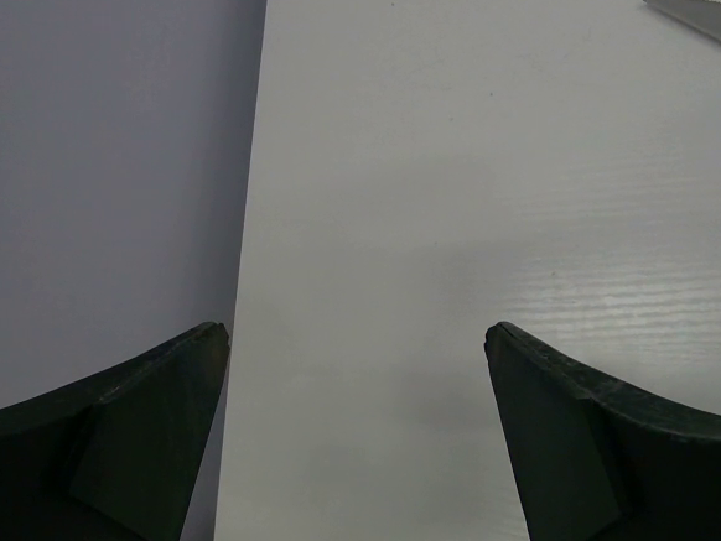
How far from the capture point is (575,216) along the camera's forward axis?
0.217m

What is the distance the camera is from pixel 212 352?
139 mm

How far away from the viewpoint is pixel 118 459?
0.292 feet

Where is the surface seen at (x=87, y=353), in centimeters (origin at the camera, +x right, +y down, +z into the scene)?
(-15.4, 4.7, 27.4)

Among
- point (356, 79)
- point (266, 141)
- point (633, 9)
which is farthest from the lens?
point (266, 141)

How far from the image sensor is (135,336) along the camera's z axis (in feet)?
0.976

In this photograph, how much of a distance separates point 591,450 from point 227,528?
0.289 meters

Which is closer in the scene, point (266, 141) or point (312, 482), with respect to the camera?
point (312, 482)

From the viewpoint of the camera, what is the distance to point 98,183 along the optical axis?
282mm

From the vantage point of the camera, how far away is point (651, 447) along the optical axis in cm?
6.0

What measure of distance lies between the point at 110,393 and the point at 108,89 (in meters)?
0.257

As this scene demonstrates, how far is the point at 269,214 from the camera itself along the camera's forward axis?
0.329 meters

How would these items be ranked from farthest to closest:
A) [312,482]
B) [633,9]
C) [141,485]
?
[312,482] > [633,9] > [141,485]

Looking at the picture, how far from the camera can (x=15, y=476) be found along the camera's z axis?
0.065 meters

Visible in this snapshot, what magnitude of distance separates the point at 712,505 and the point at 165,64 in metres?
0.352

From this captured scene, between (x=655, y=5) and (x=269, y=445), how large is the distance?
30.5 centimetres

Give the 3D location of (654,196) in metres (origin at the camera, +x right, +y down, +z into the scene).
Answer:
(0.124, -0.031, 0.200)

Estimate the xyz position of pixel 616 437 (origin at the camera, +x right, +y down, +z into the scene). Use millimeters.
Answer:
(37, 24, 69)

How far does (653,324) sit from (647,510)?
15.5 centimetres

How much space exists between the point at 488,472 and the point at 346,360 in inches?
3.78

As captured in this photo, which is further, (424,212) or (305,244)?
(305,244)

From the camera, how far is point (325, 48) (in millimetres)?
326

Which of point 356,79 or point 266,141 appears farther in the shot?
point 266,141
